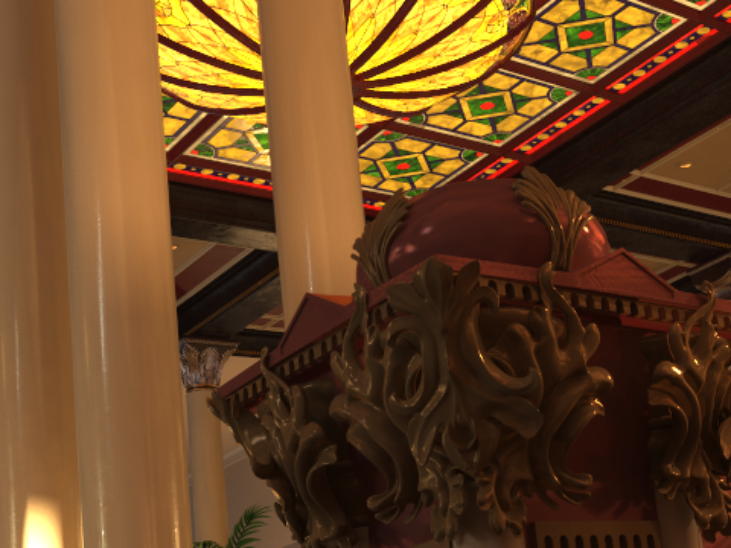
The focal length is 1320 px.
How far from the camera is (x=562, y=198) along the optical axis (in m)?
1.47

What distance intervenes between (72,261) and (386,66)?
488 cm

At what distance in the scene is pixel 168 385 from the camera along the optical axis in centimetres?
474

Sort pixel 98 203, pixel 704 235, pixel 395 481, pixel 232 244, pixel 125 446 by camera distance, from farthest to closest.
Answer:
pixel 704 235, pixel 232 244, pixel 98 203, pixel 125 446, pixel 395 481

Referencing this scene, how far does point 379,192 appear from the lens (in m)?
12.8

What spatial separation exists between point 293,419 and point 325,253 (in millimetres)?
3894

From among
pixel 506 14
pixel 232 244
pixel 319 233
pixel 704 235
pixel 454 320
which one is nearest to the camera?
pixel 454 320

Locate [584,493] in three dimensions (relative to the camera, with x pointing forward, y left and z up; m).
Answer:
(1.29, -0.22, -0.22)

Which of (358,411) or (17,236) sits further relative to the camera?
(17,236)

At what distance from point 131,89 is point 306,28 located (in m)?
0.88

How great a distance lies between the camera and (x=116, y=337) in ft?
15.5

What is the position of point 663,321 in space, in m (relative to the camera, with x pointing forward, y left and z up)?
(1.39, -0.32, -0.05)

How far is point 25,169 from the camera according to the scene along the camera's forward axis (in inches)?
225

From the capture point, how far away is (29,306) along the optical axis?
5509 mm

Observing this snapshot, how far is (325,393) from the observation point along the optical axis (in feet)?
4.73

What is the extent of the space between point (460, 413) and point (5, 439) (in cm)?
438

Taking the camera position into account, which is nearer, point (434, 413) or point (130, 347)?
point (434, 413)

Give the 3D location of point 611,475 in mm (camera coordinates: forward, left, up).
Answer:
(1385, -262, -213)

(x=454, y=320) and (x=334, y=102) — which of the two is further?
(x=334, y=102)

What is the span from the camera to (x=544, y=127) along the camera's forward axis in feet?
38.0

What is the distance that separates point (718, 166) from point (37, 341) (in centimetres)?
878

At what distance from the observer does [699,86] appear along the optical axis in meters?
10.8

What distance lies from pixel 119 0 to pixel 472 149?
695 cm
